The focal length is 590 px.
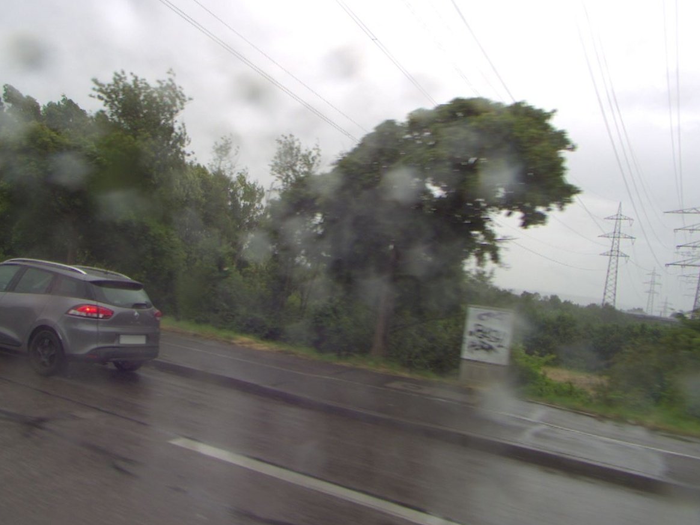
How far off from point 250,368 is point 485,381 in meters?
4.27

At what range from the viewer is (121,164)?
14047mm

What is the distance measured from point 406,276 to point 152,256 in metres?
7.99

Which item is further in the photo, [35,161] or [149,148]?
[149,148]

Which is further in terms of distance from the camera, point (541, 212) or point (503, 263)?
point (503, 263)

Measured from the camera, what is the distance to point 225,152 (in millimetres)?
21629

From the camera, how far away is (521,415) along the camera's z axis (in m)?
8.87

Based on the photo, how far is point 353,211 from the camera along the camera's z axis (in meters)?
11.8

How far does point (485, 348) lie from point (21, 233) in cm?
1320

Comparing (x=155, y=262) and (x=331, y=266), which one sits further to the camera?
(x=155, y=262)

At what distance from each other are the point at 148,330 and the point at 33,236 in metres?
12.2

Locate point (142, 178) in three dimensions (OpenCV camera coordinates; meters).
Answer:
(-6.00, -2.37, 16.65)

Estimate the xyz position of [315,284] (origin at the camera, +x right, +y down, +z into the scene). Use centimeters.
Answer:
(-129, 78, 2171)

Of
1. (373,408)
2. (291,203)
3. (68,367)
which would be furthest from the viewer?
(291,203)

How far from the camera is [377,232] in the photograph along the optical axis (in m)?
12.8

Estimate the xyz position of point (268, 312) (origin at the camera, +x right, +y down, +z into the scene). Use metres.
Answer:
(-2.36, 1.40, 16.98)

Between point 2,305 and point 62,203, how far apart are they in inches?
399

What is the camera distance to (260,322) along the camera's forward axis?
16.5m

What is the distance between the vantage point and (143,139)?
17627mm

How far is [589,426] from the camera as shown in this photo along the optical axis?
348 inches

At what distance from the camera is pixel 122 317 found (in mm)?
7110

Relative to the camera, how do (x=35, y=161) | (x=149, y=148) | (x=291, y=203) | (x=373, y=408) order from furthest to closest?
1. (x=149, y=148)
2. (x=35, y=161)
3. (x=291, y=203)
4. (x=373, y=408)

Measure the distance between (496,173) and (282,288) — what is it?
30.2 ft
